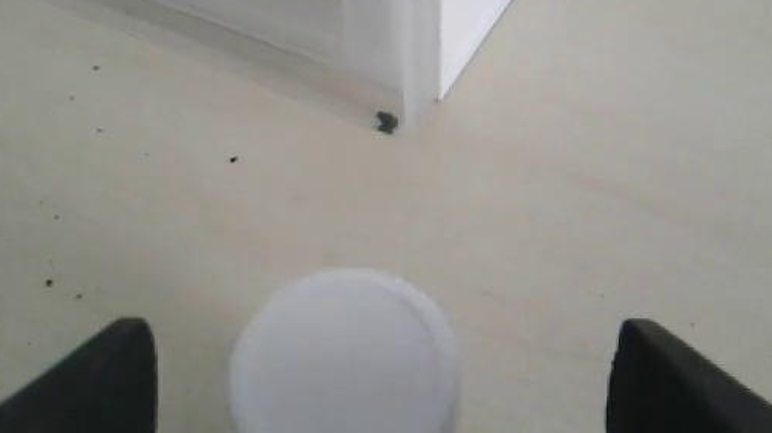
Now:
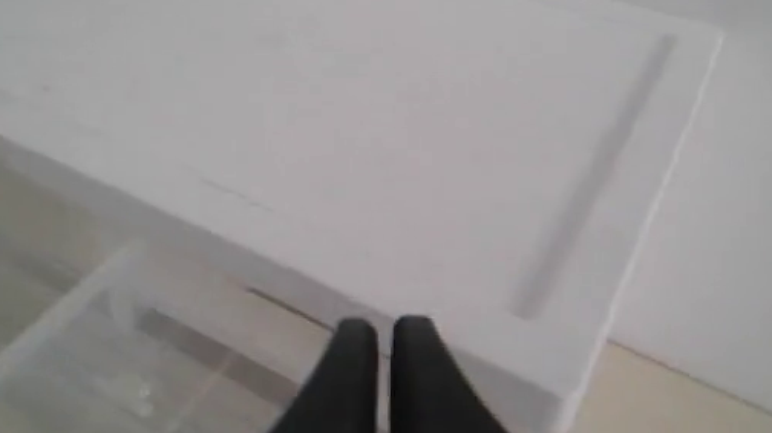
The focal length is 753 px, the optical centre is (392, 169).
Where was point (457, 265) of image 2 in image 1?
out of view
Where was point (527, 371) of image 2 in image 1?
out of view
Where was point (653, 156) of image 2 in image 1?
out of view
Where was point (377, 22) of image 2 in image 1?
out of view
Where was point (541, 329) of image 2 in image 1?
out of view
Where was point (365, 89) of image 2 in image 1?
out of view
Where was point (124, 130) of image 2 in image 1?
out of view
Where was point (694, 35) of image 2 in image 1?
out of view
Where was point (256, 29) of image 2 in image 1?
out of view
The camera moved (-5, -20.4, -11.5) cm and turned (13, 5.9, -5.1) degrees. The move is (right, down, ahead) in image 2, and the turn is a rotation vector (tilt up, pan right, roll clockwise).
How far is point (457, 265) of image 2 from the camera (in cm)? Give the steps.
Match in image 1: out of view, so can't triangulate
Depth by eye ≈ 24.2 cm
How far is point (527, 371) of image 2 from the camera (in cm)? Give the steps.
Match in image 1: out of view, so can't triangulate
Depth by eye ≈ 21.1 cm
